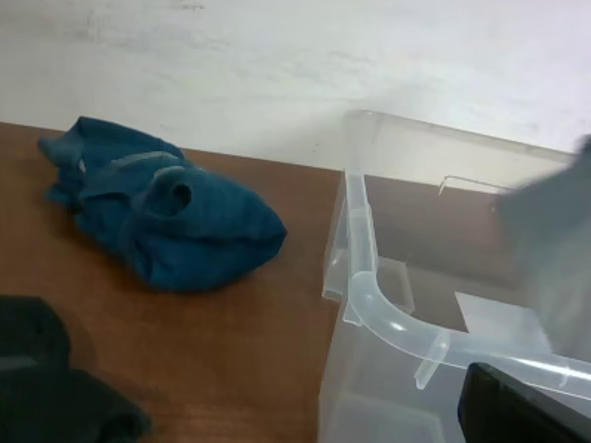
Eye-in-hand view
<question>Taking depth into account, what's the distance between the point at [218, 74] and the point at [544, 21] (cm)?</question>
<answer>38.1 cm.</answer>
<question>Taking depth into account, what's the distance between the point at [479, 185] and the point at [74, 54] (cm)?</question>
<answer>46.4 cm.</answer>
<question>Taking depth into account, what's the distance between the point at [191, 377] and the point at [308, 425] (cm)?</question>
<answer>7.9 cm.</answer>
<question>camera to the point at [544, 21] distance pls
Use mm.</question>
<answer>592 mm.</answer>
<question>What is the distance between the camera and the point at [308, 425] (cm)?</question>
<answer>29.6 cm.</answer>
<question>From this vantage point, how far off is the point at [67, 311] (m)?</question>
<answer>0.327 m.</answer>
